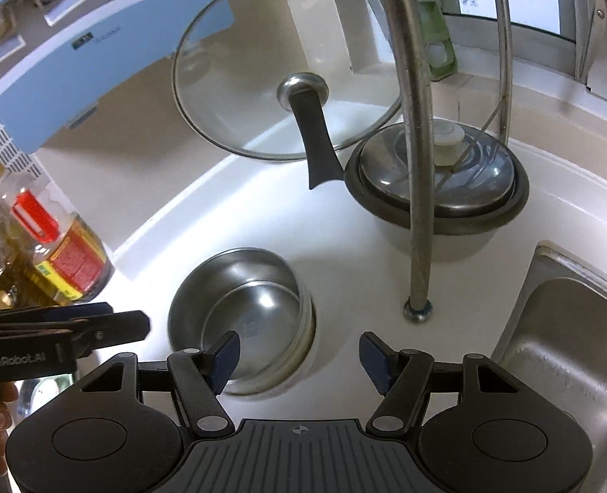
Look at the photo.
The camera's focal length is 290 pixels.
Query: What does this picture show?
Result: A robot gripper is held over a white kitchen counter with a metal bowl, a covered pan and the edge of a sink.
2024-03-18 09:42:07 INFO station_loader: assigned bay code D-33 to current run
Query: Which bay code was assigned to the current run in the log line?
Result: D-33
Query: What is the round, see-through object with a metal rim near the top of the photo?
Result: A glass pot lid
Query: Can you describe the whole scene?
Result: A black two-fingered gripper reaches over a white kitchen counter beside a stainless steel sink. An empty metal bowl sits on the counter, with a lidded dark pan and a clear glass lid behind it. Bottles stand at the left, and metal poles rise from the counter on the right.
Query: Judge whether the spot at (416, 169) lies more than 8cm away from the camera.
Result: Yes.
